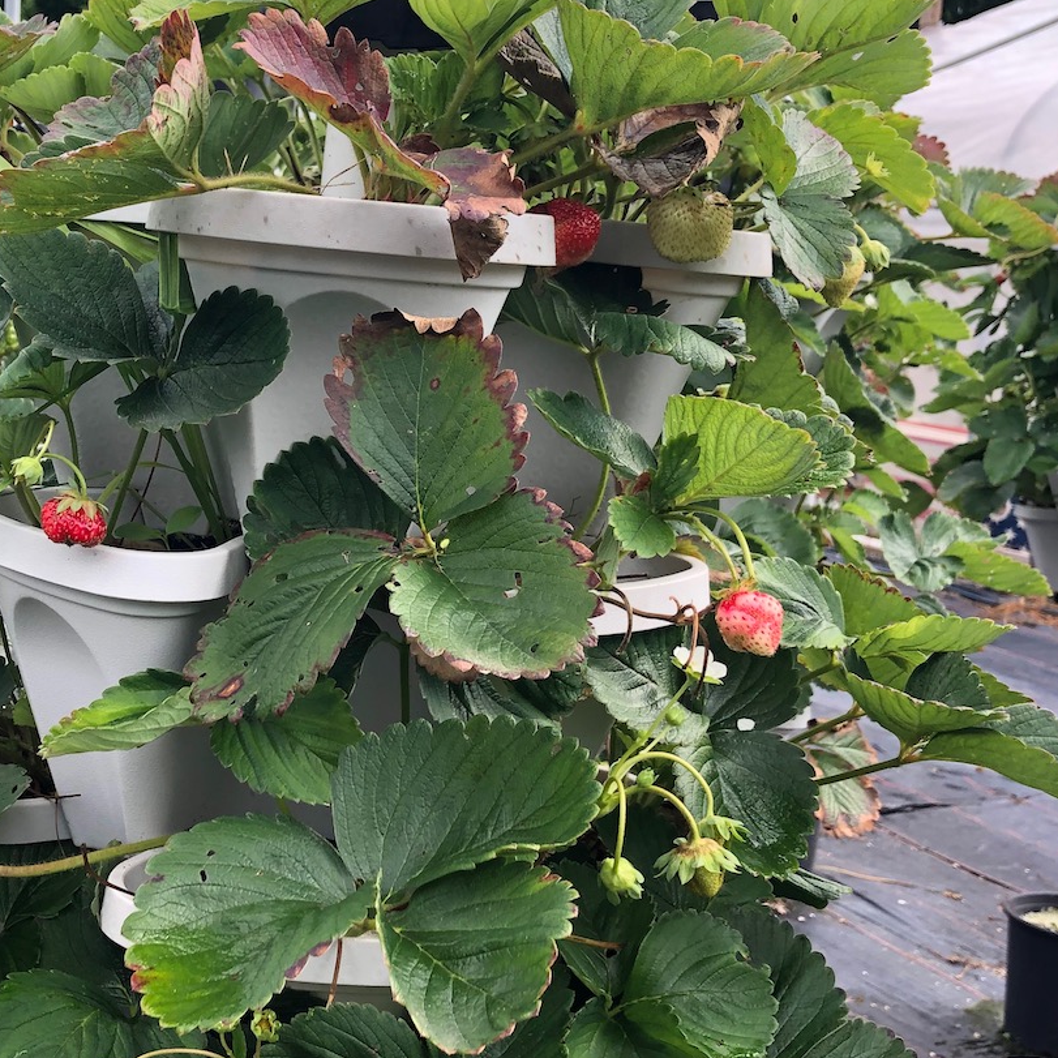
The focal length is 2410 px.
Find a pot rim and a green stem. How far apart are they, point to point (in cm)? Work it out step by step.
Pot rim: pixel (346, 226), depth ≈ 87.8 cm
Green stem: pixel (58, 861), depth ≈ 97.0 cm
Gap across the image ≈ 26.7 cm
Depth gap = 97.0 − 87.8 = 9.2 cm
Distance = √(gap across the image² + depth gap²) = √(26.7² + 9.2²) = 28.2 cm
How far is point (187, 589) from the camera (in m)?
0.923
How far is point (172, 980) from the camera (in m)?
0.846
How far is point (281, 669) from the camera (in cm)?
87.2
